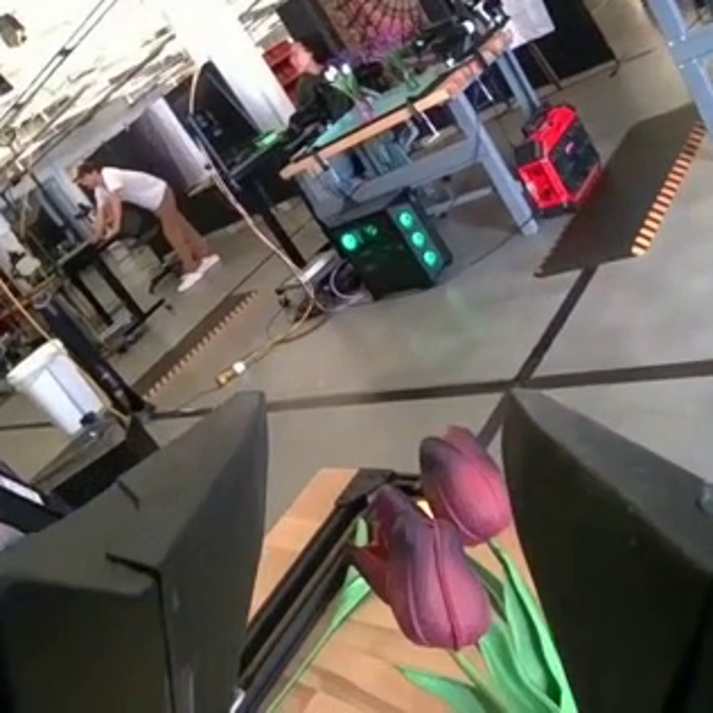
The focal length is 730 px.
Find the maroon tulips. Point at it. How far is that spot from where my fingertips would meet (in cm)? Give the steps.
Where the fingertips would meet: at (388, 425), depth: about 10.9 cm
Maroon tulips: at (438, 538), depth: about 26.1 cm
Forward = object depth - fingertip depth = 26.1 - 10.9 = 15.2 cm
Right of the fingertips: about 3.3 cm
Down from the fingertips: about 6.6 cm
Distance = sqrt(forward^2 + right^2 + down^2) = sqrt(15.2^2 + 3.3^2 + 6.6^2) = 16.9 cm
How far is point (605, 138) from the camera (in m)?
3.971
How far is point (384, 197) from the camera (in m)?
3.714
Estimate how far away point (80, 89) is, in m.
5.310
